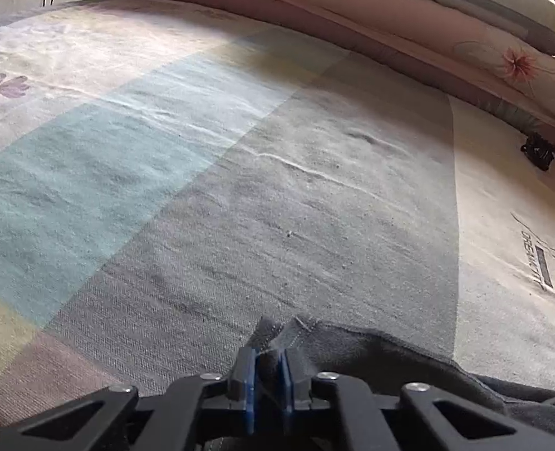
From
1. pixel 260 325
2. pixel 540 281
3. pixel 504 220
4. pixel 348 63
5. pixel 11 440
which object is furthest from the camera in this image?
pixel 348 63

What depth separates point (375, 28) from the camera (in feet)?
2.724

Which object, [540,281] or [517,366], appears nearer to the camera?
[517,366]

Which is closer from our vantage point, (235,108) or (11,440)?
(11,440)

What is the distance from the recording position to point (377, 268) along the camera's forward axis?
0.311m

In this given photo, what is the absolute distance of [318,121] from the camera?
49.8 centimetres

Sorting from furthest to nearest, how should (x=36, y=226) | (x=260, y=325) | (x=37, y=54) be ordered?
(x=37, y=54) > (x=36, y=226) > (x=260, y=325)

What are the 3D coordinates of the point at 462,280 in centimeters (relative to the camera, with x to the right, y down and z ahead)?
(15.7, 4.5, 32.5)

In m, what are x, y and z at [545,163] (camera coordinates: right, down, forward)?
(0.508, -0.127, 0.665)

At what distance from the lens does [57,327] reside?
0.208 m

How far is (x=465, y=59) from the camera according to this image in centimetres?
77.1

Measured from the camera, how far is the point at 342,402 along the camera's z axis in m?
0.090

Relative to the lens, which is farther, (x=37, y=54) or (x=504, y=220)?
(x=37, y=54)

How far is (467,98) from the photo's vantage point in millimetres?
821

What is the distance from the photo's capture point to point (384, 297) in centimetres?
28.8

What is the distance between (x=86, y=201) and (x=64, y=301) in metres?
0.096

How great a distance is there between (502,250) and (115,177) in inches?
14.92

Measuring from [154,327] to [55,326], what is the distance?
5.9cm

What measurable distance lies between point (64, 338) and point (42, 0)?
162.3cm

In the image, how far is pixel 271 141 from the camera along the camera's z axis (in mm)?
427

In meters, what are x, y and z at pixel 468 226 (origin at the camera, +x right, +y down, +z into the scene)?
(0.199, -0.002, 0.402)

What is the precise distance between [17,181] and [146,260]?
14.2 cm

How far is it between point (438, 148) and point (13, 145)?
522mm
